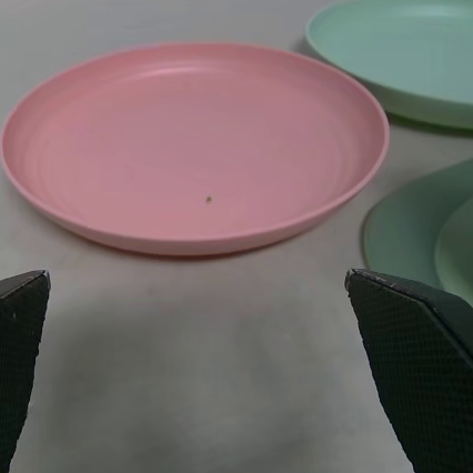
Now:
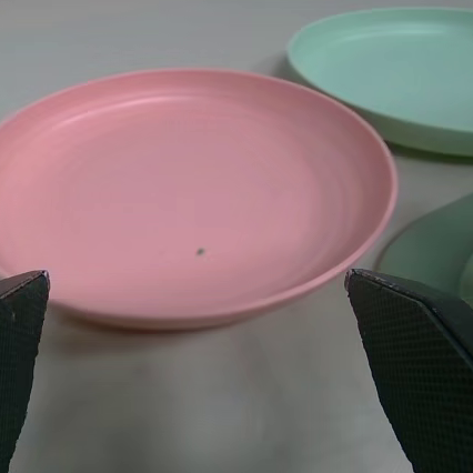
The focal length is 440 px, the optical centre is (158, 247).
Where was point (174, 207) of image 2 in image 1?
[189, 163]
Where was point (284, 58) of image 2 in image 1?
[303, 36]
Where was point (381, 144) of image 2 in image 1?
[378, 112]
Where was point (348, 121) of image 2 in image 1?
[352, 92]
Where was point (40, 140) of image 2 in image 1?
[71, 102]
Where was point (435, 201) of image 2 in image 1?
[427, 167]
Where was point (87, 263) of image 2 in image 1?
[110, 206]
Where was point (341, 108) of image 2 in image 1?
[347, 80]
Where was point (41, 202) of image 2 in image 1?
[71, 155]
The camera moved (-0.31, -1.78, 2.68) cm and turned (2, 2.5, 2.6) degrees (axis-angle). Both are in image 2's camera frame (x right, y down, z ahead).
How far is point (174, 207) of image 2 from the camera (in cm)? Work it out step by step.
Same point in image 1: (189, 163)
Lens distortion: small
With the camera's turn undone = (189, 163) rotated by (-2, -2.5, -2.6) degrees = (166, 178)
Parallax in y = 178 - 207 = -29 px
Pixels from centre = 178 - 247 = -69 px
Depth = (focal length * move down - pixels from centre * move ahead) / parallax = (440 * (-1.78) - (-69) * 2.68) / (-29) = (-783.2 - (-184.92)) / (-29) = -598.28 / (-29) = 20.6 cm
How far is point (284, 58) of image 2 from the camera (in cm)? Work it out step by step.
Same point in image 1: (303, 36)
Lens distortion: small
With the camera's turn undone = (303, 36) rotated by (-2, -2.5, -2.6) degrees = (271, 51)
Parallax in x = 271 - 284 = -13 px
Pixels from centre = 271 - 158 = 113 px
Depth = (focal length * move right - pixels from centre * move ahead) / parallax = (440 * (-0.31) - 113 * 2.68) / (-13) = (-136.4 - 302.84) / (-13) = -439.24 / (-13) = 33.8 cm
